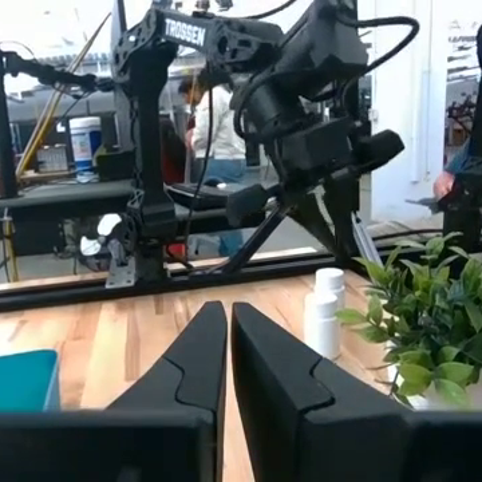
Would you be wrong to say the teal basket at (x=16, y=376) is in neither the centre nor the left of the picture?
yes

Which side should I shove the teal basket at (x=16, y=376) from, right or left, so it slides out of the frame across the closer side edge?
right

